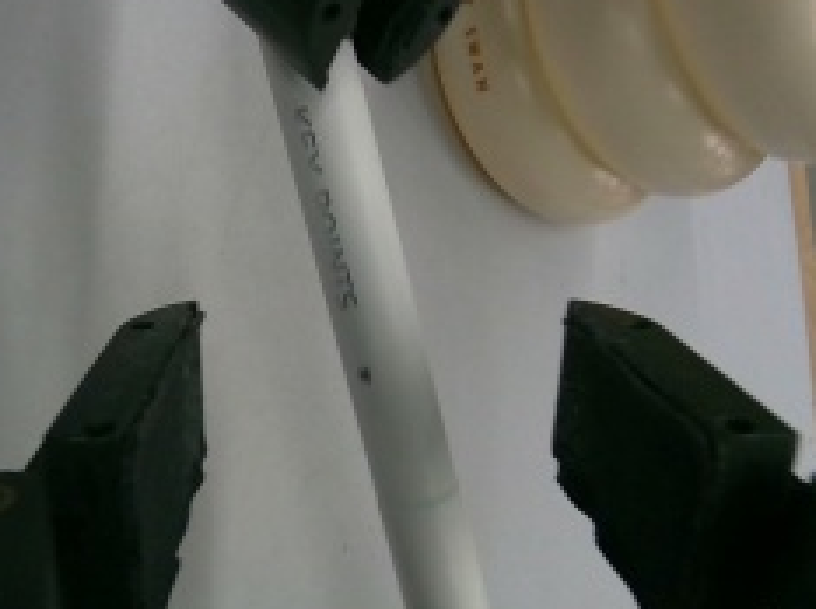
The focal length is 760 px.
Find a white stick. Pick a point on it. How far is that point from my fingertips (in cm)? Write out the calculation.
Where the fingertips would meet: at (377, 355), depth ≈ 11.2 cm
White stick: at (320, 113), depth ≈ 10.7 cm
Forward = object depth − fingertip depth = 10.7 − 11.2 = -0.5 cm
Right of the fingertips ≈ -0.8 cm
Down from the fingertips ≈ -3.4 cm
Total distance = √(forward² + right² + down²) = √((-0.5)² + (-0.8)² + (-3.4)²) = 3.5 cm
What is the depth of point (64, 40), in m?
0.152
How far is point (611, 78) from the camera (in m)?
0.184
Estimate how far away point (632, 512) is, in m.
0.080
